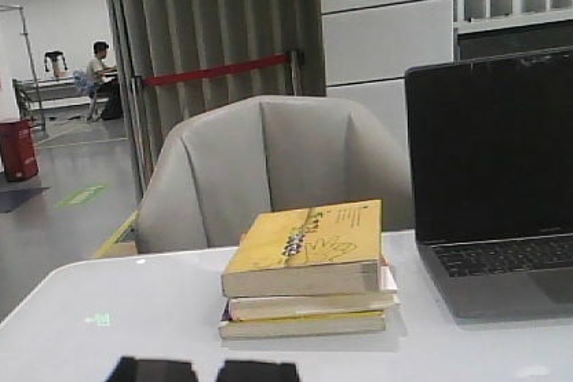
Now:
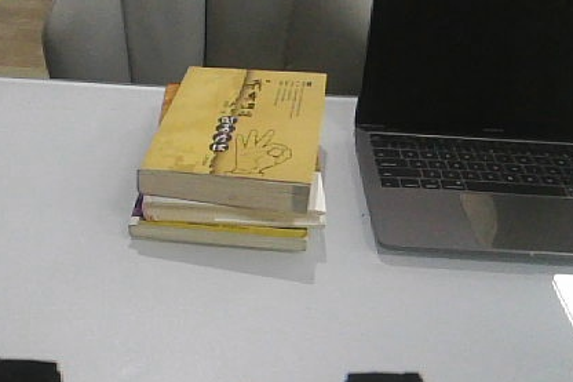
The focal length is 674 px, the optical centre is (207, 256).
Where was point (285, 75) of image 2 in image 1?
[343, 206]
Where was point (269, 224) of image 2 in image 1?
[346, 309]
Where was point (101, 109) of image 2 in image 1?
[186, 266]
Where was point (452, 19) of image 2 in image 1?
[482, 138]
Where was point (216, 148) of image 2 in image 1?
[289, 253]
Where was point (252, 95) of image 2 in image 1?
[316, 221]
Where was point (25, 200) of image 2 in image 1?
[126, 328]
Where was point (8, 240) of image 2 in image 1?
[114, 355]
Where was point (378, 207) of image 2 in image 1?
[450, 291]
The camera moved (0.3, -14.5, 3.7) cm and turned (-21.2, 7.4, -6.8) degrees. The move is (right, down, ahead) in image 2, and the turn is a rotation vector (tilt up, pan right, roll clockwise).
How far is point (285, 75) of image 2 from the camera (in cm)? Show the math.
In image 1: (343, 206)
Lens distortion: small
With the camera's turn undone = (343, 206) rotated by (21.2, -7.4, 6.8) degrees = (283, -47)
Parallax in y = -47 − 75 = -122 px
Pixels from centre = -47 − 256 = -303 px
Depth = (focal length × move down − pixels from centre × move ahead) / parallax = (674 × (-14.5) − (-303) × 3.7) / (-122) = (-9773 − (-1121.1)) / (-122) = -8651.9 / (-122) = 70.9 cm
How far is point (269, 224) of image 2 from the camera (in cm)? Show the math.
In image 1: (346, 309)
Lens distortion: small
With the camera's turn undone = (346, 309) rotated by (21.2, -7.4, 6.8) degrees = (268, 67)
Parallax in y = 67 − 224 = -157 px
Pixels from centre = 67 − 256 = -189 px
Depth = (focal length × move down − pixels from centre × move ahead) / parallax = (674 × (-14.5) − (-189) × 3.7) / (-157) = (-9773 − (-699.3)) / (-157) = -9073.7 / (-157) = 57.8 cm
